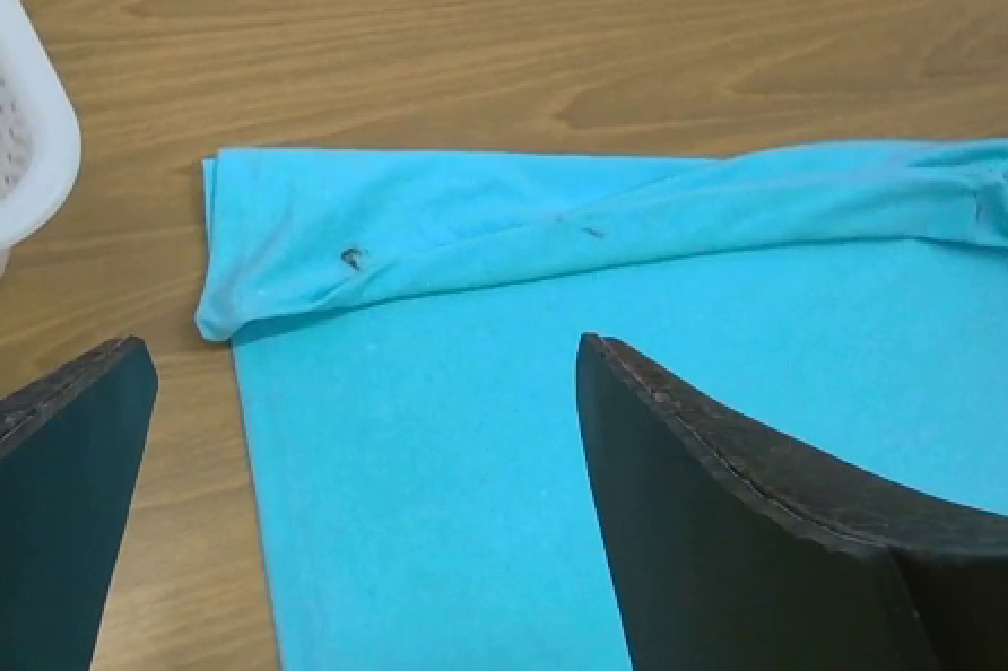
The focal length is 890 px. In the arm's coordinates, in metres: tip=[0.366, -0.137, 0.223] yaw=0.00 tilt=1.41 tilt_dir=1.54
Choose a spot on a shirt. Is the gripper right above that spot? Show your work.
Shirt: pixel (753, 292)
Spot straight below the gripper: (280, 574)
Offset right in the picture ~ 0.216 m
Offset up in the picture ~ 0.133 m
Picture right, in the arm's axes = (cos(yaw), sin(yaw)) = (cos(0.00), sin(0.00)) = (1.000, 0.000)
Picture up, in the arm's axes = (-sin(yaw), cos(yaw)) = (0.000, 1.000)
Move = offset right * picture right + offset up * picture up = 0.216 * (1.000, 0.000) + 0.133 * (0.000, 1.000) = (0.216, 0.133) m
Goal = tip + move = (0.366, -0.137) + (0.216, 0.133) = (0.582, -0.004) m
Distance to move = sqrt(0.216**2 + 0.133**2) = 0.254 m
Lined up (within 0.02 m)? 0.254 >= 0.02, so no
